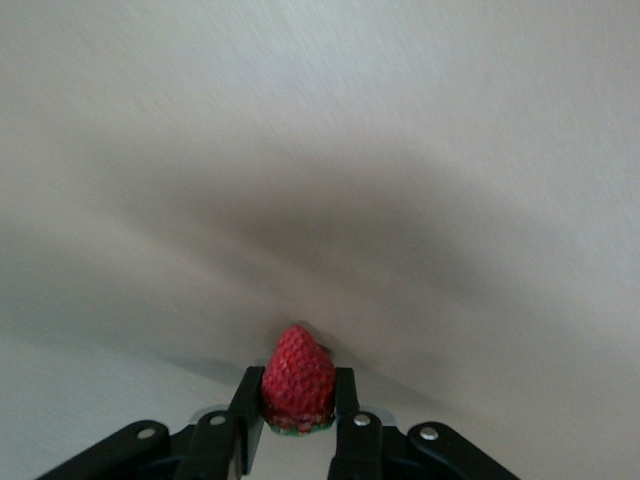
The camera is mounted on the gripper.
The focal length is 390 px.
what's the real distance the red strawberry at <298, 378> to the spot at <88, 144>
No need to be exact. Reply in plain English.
Roughly 11 cm in a straight line.

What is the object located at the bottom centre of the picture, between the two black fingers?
A red strawberry

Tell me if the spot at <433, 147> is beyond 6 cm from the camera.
Yep

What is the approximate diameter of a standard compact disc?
A standard compact disc is 12 centimetres in diameter.

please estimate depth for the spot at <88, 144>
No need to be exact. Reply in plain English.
Maybe 13 cm.

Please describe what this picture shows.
A black two-fingered gripper holds a red strawberry in front of a plain, pale surface marked by soft shadows.

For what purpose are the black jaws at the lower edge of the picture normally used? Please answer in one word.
Gripping

